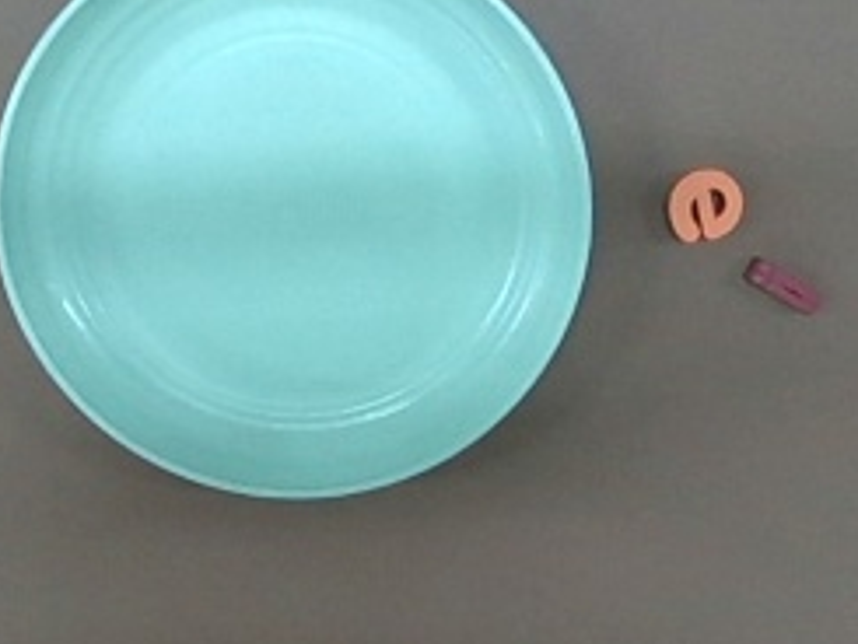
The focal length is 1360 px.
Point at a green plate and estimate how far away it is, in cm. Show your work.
Location: (292, 190)
Edges: (85, 411), (496, 0)
Apparent span = sqrt((496 - 85)^2 + (411 - 0)^2) = 581 px
True span: about 19.4 cm
Distance = focal length * true span / apparent span = 1360 * 19.4 / 581 = 45.4 cm
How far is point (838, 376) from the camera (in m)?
0.49
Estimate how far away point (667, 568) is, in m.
0.51
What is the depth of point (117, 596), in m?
0.51
